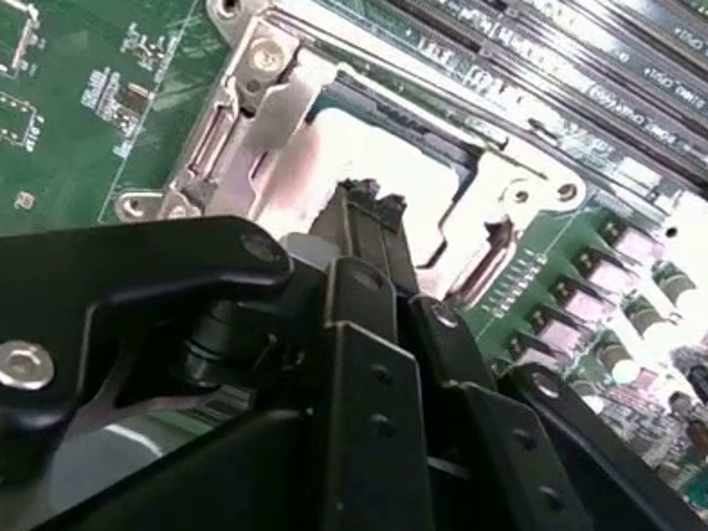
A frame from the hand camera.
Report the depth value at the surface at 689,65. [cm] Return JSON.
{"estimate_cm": 16.8}

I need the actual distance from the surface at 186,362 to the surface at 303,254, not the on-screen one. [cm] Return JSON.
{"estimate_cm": 3.5}

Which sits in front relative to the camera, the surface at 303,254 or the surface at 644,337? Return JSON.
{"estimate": "surface at 303,254"}

